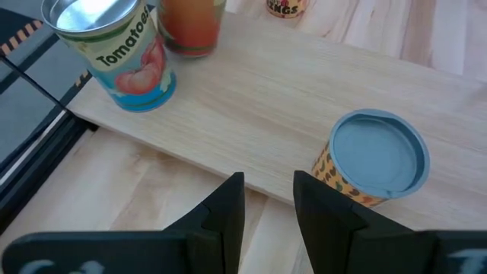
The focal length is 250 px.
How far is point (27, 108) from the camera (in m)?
0.28
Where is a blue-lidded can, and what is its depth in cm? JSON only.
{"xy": [377, 155], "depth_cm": 16.9}
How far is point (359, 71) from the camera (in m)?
0.27
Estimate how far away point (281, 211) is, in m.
0.24
